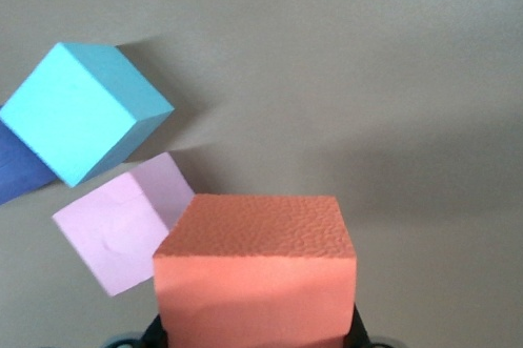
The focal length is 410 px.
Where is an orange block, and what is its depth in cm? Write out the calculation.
Pixel: (255, 271)
Endpoints: (159, 306), (353, 306)
Size in the image = 353 - 159 = 194 px
Real size ≈ 5.9 cm
Depth = focal length · real size / size in the image = 410 · 5.9 / 194 = 12.5 cm
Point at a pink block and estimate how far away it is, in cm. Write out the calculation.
Pixel: (114, 225)
Endpoints: (81, 258), (190, 190)
Size in the image = √((190 - 81)² + (258 - 190)²) = 128 px
Real size ≈ 8.0 cm
Depth = focal length · real size / size in the image = 410 · 8.0 / 128 = 25.6 cm
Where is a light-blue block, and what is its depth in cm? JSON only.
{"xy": [84, 109], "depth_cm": 22.4}
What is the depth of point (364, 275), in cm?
30.2
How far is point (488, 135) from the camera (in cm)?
26.9
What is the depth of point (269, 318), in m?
0.124
